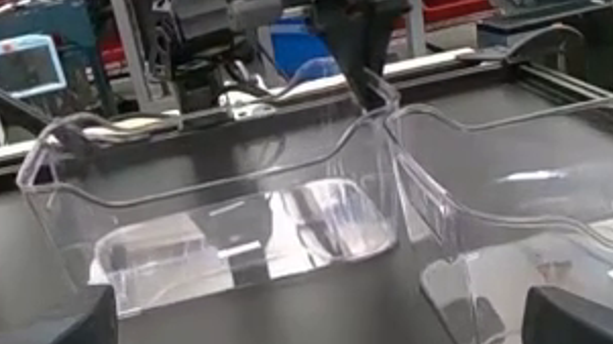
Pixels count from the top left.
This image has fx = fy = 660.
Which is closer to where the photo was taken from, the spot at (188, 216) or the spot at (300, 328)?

The spot at (300, 328).

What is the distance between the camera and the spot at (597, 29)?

92.5 inches.

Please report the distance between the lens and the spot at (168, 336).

16.1 inches.

